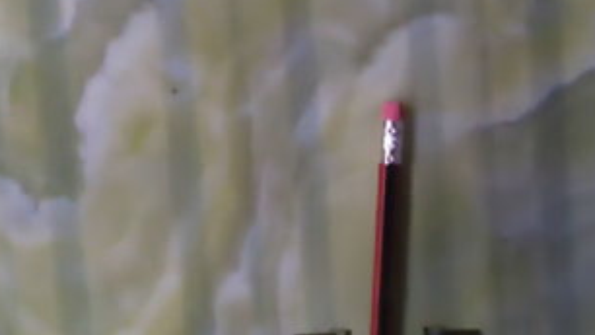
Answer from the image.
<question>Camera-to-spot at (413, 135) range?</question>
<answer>The spot at (413, 135) has a depth from the camera of 283mm.</answer>
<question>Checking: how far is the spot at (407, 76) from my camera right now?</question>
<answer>The spot at (407, 76) is at a depth of 281mm.</answer>
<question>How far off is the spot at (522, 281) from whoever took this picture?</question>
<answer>The depth of the spot at (522, 281) is 285mm.</answer>
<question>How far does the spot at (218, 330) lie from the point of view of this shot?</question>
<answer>The depth of the spot at (218, 330) is 298mm.</answer>
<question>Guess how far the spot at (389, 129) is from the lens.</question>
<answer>Seen from the camera, the spot at (389, 129) lies at a depth of 282mm.</answer>
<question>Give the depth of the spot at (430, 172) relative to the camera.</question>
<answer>By my estimate, the spot at (430, 172) is 284mm from the camera.</answer>
